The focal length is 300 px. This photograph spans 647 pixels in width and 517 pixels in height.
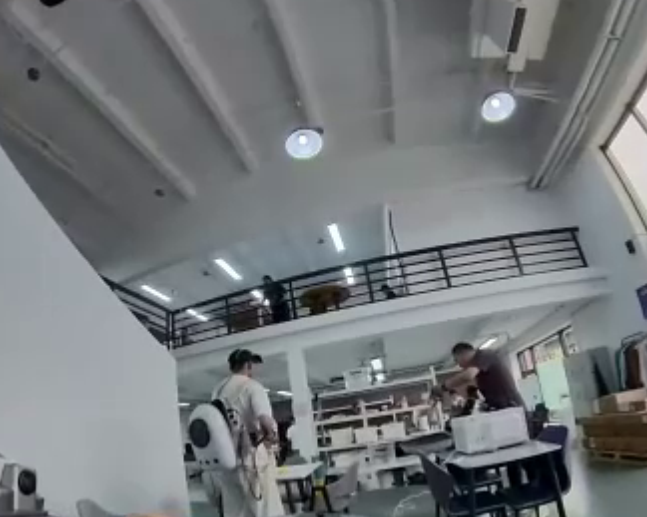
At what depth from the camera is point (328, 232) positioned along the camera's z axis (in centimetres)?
672.3

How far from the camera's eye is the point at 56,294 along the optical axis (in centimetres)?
172.1

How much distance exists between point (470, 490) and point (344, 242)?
6105mm

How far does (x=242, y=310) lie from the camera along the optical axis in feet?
16.592

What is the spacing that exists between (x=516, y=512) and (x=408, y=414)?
2.772 m

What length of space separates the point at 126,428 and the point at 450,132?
20.849 ft

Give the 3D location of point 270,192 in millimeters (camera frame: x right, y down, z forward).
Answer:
(-982, -1260, 5898)

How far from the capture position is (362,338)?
4.386 m

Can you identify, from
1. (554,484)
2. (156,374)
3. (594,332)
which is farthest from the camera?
(594,332)

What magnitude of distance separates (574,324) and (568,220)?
1885 millimetres

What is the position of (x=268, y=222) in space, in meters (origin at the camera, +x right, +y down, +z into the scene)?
(-0.998, -0.677, 5.715)

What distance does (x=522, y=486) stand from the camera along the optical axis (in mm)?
1373

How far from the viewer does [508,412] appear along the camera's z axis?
1.607m

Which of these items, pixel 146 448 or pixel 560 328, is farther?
pixel 560 328

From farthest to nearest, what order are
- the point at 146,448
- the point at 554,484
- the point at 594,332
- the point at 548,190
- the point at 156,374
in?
the point at 548,190
the point at 594,332
the point at 156,374
the point at 146,448
the point at 554,484

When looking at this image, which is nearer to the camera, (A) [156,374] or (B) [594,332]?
(A) [156,374]

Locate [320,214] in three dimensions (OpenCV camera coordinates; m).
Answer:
(-0.053, -0.784, 5.582)

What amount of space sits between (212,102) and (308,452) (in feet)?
17.752

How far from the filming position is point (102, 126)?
14.665ft

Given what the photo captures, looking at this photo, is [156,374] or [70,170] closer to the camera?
[156,374]

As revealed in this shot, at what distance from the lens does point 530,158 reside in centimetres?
522.5

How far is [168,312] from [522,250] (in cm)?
620.0

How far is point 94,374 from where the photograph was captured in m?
1.777
